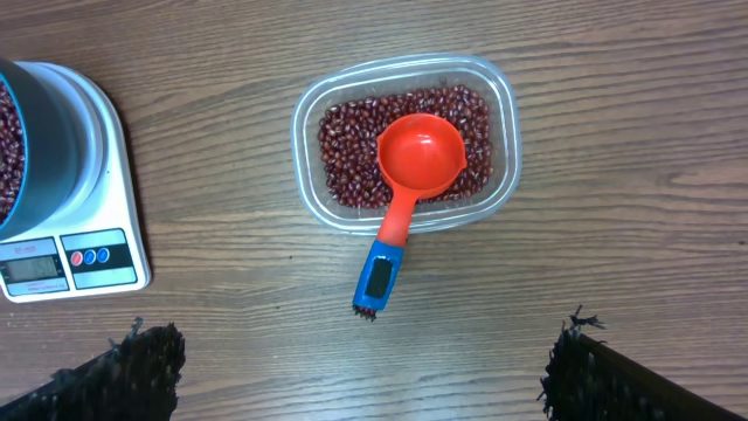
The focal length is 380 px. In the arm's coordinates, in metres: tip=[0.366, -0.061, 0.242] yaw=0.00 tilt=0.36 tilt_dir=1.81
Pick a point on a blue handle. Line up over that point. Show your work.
Blue handle: at (386, 255)
Where the gripper would land: (394, 240)
Error right in the image ≈ -0.005 m
Error up in the image ≈ -0.010 m
Image right, in the arm's axes = (cos(yaw), sin(yaw)) = (cos(0.00), sin(0.00)) = (1.000, 0.000)
Image up, in the arm's axes = (-sin(yaw), cos(yaw)) = (0.000, 1.000)
Move = error right × image right + error up × image up = -0.005 × (1.000, 0.000) + (-0.010) × (0.000, 1.000) = (-0.005, -0.010) m
Target = tip + move = (0.366, -0.061) + (-0.005, -0.010) = (0.361, -0.071) m
Distance to move = √((-0.005)² + (-0.010)²) = 0.011 m
Lined up before moving (within 0.02 m)? 0.011 < 0.02, so yes
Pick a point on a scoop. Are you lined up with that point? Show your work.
Scoop: at (418, 142)
Where the gripper would land: (394, 240)
Error right in the image ≈ 0.017 m
Error up in the image ≈ 0.070 m
Image right, in the arm's axes = (cos(yaw), sin(yaw)) = (cos(0.00), sin(0.00)) = (1.000, 0.000)
Image up, in the arm's axes = (-sin(yaw), cos(yaw)) = (0.000, 1.000)
Move = error right × image right + error up × image up = 0.017 × (1.000, 0.000) + 0.070 × (0.000, 1.000) = (0.017, 0.070) m
Target = tip + move = (0.366, -0.061) + (0.017, 0.070) = (0.383, 0.009) m
Distance to move = √(0.017² + 0.070²) = 0.072 m
Lined up (within 0.02 m)? 0.072 ≥ 0.02, so no
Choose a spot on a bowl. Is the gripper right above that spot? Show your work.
Bowl: at (399, 75)
Where the gripper would land: (394, 240)
Error right in the image ≈ 0.002 m
Error up in the image ≈ 0.115 m
Image right, in the arm's axes = (cos(yaw), sin(yaw)) = (cos(0.00), sin(0.00)) = (1.000, 0.000)
Image up, in the arm's axes = (-sin(yaw), cos(yaw)) = (0.000, 1.000)
Move = error right × image right + error up × image up = 0.002 × (1.000, 0.000) + 0.115 × (0.000, 1.000) = (0.002, 0.115) m
Target = tip + move = (0.366, -0.061) + (0.002, 0.115) = (0.368, 0.054) m
Distance to move = √(0.002² + 0.115²) = 0.115 m
Lined up (within 0.02 m)? 0.115 ≥ 0.02, so no
